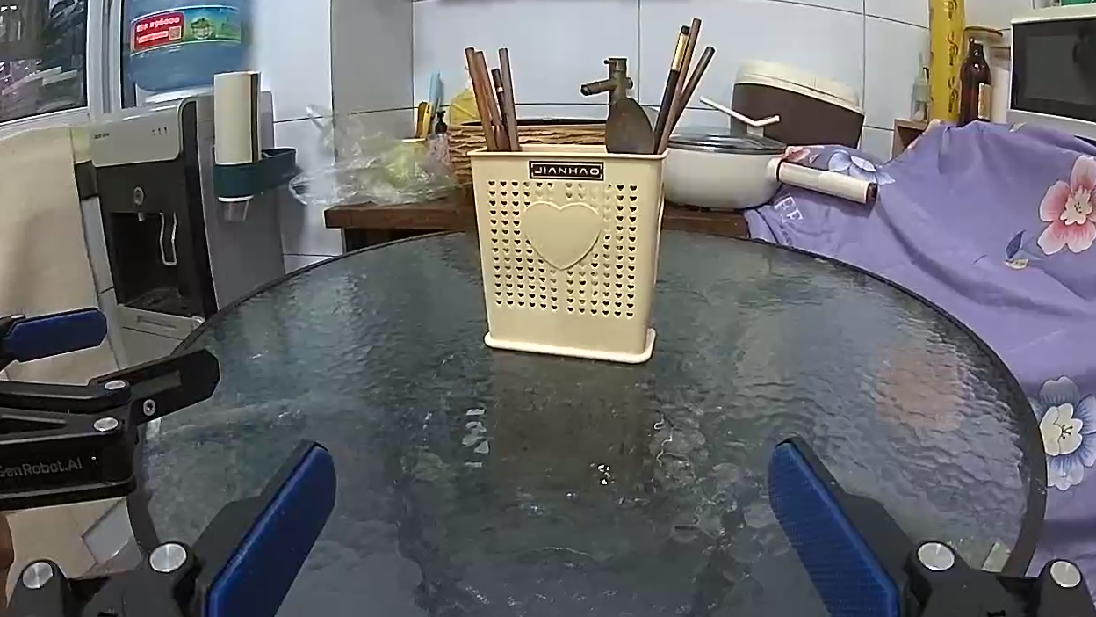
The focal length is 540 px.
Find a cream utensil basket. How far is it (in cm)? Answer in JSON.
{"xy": [572, 216], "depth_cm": 37.8}
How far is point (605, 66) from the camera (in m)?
1.266
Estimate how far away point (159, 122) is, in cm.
75.1
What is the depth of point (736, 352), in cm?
42.3
